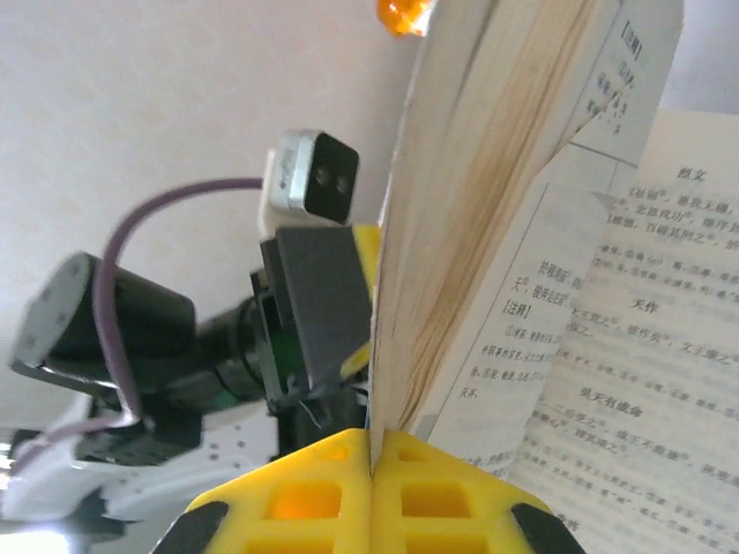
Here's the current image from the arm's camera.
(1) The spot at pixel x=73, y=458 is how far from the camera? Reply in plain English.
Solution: It's roughly 0.299 metres from the lens.
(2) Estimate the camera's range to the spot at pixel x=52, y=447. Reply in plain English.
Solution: It's about 0.317 metres away.
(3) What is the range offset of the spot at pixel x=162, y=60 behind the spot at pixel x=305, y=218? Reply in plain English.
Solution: Depth difference is 0.293 metres.
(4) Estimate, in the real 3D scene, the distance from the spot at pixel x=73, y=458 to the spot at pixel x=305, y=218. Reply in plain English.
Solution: Approximately 0.233 metres.
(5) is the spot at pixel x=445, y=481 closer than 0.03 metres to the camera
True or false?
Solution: False
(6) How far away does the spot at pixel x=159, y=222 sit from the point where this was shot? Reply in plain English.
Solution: It's about 0.585 metres away.
